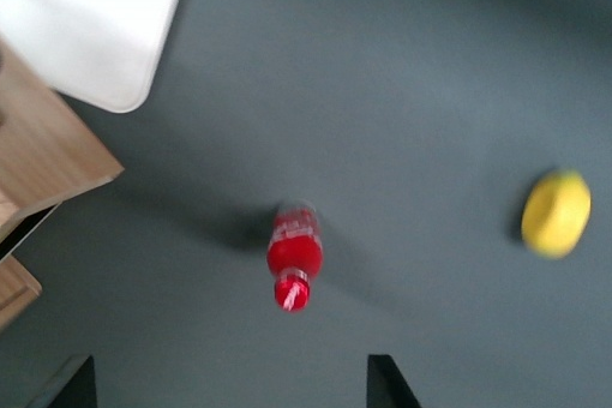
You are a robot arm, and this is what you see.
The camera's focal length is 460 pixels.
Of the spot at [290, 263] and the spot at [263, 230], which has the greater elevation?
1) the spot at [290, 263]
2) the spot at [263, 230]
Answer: 1
